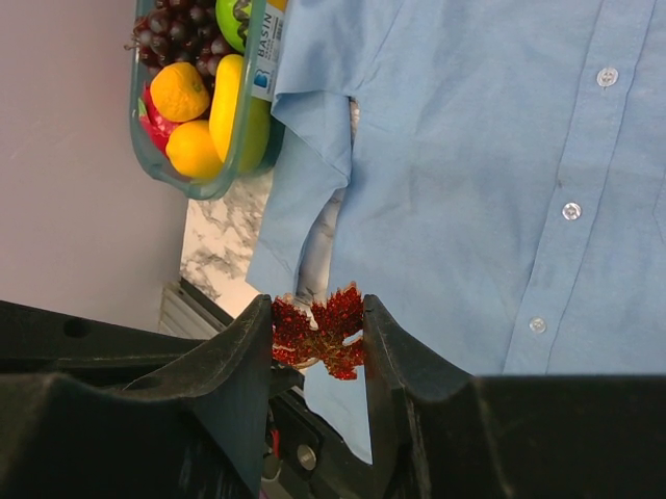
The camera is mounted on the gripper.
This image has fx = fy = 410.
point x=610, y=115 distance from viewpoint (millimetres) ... 262
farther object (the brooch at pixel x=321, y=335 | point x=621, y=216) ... point x=621, y=216
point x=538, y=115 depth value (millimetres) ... 291
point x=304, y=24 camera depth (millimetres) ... 365
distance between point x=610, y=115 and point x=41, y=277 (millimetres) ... 652
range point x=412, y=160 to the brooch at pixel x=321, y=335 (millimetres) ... 218
